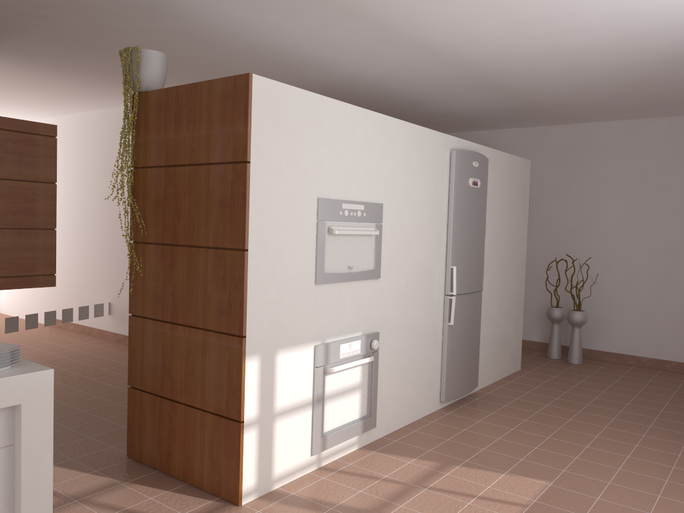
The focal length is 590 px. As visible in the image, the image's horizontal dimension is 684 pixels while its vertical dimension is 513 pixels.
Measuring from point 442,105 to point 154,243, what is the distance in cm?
344

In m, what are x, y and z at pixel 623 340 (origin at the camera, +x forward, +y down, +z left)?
(6.12, 0.86, -2.90)

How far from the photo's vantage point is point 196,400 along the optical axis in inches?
115

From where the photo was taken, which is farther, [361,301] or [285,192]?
[361,301]

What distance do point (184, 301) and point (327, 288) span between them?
752 mm

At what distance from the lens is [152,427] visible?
315 centimetres

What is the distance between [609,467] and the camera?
339 cm

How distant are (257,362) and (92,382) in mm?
2577

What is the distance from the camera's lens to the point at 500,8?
10.3 feet

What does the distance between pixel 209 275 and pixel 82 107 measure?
14.5ft

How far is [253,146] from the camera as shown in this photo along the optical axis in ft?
8.89

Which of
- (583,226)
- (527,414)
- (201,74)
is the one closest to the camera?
(527,414)

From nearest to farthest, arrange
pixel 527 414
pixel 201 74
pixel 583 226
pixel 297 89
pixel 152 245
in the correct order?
1. pixel 297 89
2. pixel 152 245
3. pixel 527 414
4. pixel 201 74
5. pixel 583 226

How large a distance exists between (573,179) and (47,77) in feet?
17.1

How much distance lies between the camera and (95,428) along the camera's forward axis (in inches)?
147

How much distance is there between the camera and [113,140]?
6309 mm

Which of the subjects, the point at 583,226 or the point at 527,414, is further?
the point at 583,226

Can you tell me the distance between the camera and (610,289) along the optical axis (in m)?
6.19

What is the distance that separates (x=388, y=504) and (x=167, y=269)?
1.60 meters

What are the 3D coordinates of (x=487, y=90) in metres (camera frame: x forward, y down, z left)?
(4.98, -1.39, -1.22)

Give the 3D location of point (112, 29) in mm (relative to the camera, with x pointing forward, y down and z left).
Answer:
(3680, -1411, 1424)

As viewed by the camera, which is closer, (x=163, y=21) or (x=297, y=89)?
(x=297, y=89)

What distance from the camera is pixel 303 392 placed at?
3.10 metres
